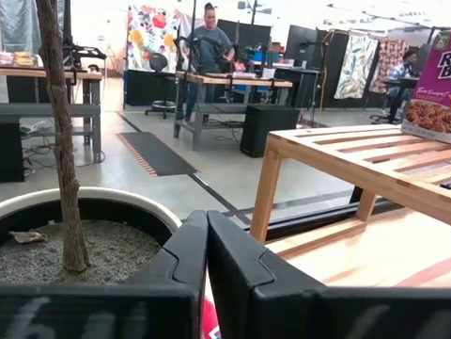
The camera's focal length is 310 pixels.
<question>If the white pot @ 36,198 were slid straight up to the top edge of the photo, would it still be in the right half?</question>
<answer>No.</answer>
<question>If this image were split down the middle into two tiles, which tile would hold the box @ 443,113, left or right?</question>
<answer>Right.</answer>
